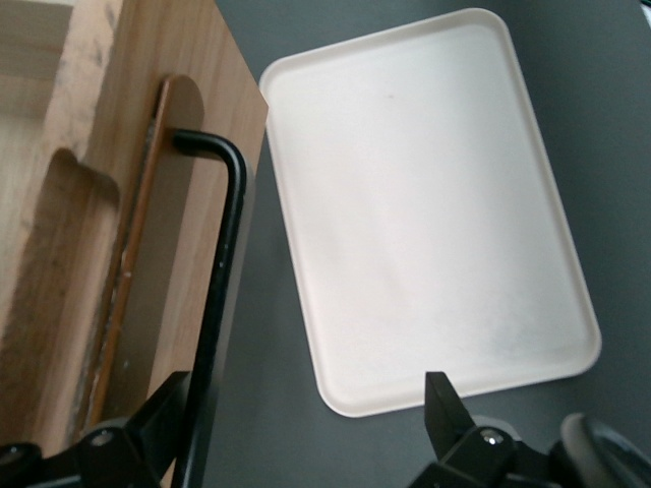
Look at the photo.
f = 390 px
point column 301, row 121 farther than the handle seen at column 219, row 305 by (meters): 0.30
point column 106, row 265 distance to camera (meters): 0.13
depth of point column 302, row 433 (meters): 0.39
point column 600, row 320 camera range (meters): 0.37
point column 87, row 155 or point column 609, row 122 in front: point column 87, row 155
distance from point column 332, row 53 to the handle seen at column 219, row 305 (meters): 0.38
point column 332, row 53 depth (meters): 0.43
